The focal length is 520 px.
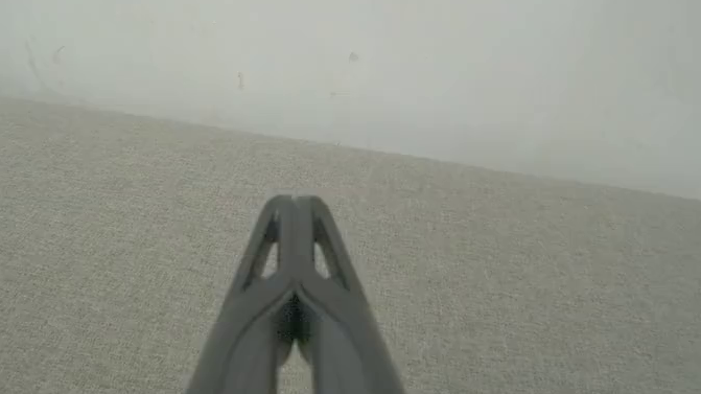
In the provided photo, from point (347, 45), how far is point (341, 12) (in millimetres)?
37

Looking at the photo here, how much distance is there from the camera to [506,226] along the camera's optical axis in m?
0.400

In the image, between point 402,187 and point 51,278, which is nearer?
point 51,278

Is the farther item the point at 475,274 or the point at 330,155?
the point at 330,155

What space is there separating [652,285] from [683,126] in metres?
0.277

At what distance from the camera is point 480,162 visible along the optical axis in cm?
61.6

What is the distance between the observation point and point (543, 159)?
0.608 metres

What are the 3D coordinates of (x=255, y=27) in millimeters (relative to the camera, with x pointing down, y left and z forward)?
(-183, 104, 538)

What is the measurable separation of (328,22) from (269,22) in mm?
64

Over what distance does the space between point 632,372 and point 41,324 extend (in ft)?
1.039

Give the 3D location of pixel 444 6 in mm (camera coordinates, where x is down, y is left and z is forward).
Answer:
(-188, -91, 509)

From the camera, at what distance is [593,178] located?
2.018 ft

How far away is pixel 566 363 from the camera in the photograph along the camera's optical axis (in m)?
0.302

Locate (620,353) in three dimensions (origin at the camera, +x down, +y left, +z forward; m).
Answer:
(0.087, -0.149, 0.315)

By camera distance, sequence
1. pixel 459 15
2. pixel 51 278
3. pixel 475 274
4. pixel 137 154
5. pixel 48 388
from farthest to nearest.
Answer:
pixel 459 15 → pixel 137 154 → pixel 475 274 → pixel 51 278 → pixel 48 388

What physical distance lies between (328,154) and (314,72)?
0.153 meters

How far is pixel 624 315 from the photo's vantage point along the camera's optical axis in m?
0.342

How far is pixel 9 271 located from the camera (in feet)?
0.927

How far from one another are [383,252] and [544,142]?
325 millimetres

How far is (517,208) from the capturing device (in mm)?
425

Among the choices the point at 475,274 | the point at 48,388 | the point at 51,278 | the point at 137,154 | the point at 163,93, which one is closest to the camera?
the point at 48,388

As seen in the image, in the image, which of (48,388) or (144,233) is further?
(144,233)

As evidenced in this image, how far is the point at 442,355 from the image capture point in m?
0.291
